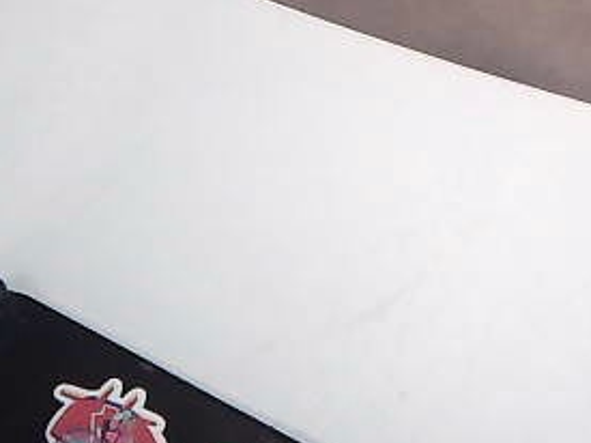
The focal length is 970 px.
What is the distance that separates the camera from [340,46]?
44.0cm

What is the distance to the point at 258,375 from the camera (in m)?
0.360

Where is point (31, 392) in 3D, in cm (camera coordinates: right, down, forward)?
(-8.9, 5.7, 33.3)

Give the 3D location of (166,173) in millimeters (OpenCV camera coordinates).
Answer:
(-54, -20, 410)

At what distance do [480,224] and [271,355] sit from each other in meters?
0.097

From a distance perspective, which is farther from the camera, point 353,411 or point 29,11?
point 29,11

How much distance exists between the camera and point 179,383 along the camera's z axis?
0.334 metres

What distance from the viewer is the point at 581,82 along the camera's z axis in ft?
4.384

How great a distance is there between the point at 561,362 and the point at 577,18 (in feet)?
3.746

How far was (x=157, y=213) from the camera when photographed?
0.400 m

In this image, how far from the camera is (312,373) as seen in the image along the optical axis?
359mm

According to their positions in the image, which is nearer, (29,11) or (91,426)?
(91,426)

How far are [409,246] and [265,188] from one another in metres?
0.064

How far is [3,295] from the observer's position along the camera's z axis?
34.8 centimetres

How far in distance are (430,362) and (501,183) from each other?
8.3cm

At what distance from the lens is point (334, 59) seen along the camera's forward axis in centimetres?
43.6

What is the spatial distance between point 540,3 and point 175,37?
42.50 inches

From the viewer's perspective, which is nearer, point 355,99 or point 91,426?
point 91,426

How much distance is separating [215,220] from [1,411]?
0.370 ft

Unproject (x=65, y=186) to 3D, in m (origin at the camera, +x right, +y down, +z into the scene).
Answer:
(-0.097, -0.015, 0.411)

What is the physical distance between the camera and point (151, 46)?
1.474ft
